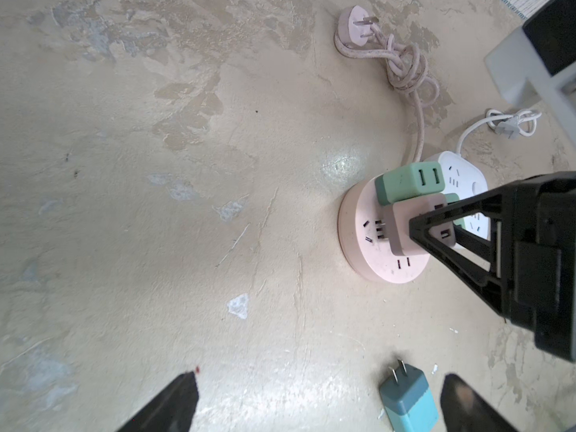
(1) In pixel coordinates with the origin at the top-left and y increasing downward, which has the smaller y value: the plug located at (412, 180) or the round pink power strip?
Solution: the plug
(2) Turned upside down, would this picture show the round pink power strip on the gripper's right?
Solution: no
